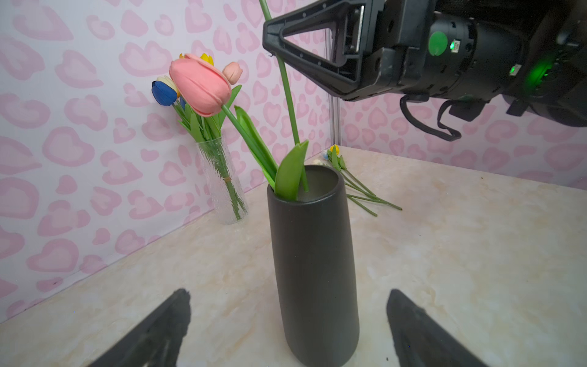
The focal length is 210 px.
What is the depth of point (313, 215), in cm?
15.8
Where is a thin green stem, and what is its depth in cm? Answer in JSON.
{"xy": [370, 212], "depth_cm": 46.6}
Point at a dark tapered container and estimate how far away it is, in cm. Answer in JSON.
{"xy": [310, 223], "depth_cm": 16.0}
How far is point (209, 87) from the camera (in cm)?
15.5
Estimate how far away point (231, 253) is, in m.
0.428
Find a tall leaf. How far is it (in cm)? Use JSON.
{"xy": [288, 176], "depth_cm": 15.3}
